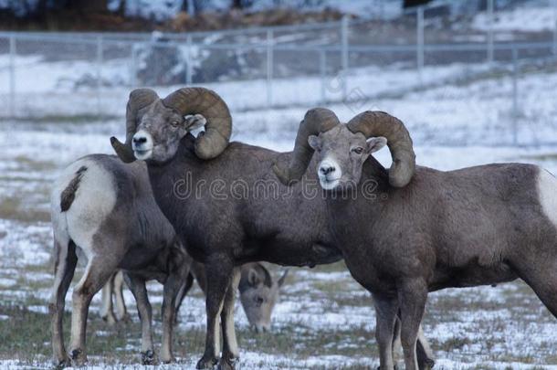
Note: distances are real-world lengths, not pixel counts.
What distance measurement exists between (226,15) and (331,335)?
102 feet

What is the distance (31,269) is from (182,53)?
55.6 ft

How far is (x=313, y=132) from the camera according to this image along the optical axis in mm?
10250

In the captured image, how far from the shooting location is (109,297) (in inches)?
571

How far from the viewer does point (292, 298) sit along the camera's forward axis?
1673cm

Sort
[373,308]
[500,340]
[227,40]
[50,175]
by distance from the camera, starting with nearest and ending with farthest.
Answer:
[500,340] < [373,308] < [50,175] < [227,40]

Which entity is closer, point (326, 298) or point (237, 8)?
point (326, 298)

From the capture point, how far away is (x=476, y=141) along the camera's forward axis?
29.0 meters

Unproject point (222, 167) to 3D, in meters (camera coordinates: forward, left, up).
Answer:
(11.45, 0.55, 0.17)

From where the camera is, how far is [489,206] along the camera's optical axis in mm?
9961

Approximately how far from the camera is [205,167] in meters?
11.5

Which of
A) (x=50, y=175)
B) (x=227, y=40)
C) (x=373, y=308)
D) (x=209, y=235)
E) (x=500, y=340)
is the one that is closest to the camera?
(x=209, y=235)

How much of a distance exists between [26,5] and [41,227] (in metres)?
24.4

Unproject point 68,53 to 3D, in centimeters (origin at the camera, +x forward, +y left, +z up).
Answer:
(3762, 678, 424)

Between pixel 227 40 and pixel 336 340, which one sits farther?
pixel 227 40

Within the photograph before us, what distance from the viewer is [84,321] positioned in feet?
36.6

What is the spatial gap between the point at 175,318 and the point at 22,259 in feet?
16.4

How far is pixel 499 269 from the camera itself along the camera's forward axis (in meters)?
9.98

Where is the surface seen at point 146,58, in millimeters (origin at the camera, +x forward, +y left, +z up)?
(34312, 3877, 3730)

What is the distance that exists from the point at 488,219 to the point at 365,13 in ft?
115

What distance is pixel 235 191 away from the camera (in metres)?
11.2

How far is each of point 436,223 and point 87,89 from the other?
2655 cm

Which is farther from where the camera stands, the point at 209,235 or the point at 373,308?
the point at 373,308
